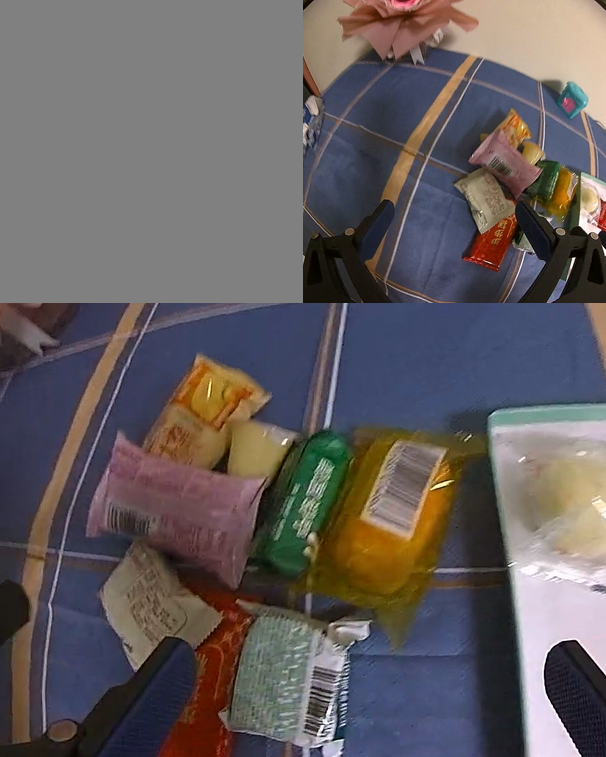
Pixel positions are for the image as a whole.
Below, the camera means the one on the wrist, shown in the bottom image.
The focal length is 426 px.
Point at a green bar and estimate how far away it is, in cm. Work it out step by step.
Pixel: (301, 504)
Edge pixels: (270, 572), (328, 429)
Apparent size = sqrt((328 - 270)**2 + (572 - 429)**2) = 154 px
Actual size ~ 7.8 cm
Distance from the camera = focal length * actual size / apparent size = 426 * 7.8 / 154 = 21.6 cm
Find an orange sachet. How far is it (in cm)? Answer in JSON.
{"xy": [207, 411], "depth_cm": 24.9}
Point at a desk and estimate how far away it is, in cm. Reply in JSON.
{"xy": [429, 320], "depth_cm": 28.7}
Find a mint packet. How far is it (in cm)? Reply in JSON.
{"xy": [284, 680], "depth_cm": 18.4}
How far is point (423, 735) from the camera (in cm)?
18.9
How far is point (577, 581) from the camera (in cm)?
17.9
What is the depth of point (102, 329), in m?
0.361
